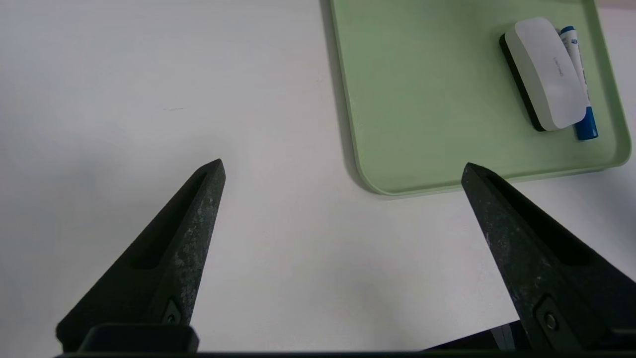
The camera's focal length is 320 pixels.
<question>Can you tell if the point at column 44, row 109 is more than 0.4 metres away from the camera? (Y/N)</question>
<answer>N.</answer>
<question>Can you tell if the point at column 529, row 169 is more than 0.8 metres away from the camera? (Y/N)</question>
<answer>N.</answer>
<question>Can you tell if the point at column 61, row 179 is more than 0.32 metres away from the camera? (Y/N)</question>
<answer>N.</answer>
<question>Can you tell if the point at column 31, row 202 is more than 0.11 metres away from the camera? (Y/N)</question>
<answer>Y.</answer>
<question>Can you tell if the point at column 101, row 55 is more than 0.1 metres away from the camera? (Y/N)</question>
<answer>Y.</answer>
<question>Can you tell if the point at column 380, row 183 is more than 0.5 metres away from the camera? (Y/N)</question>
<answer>N.</answer>
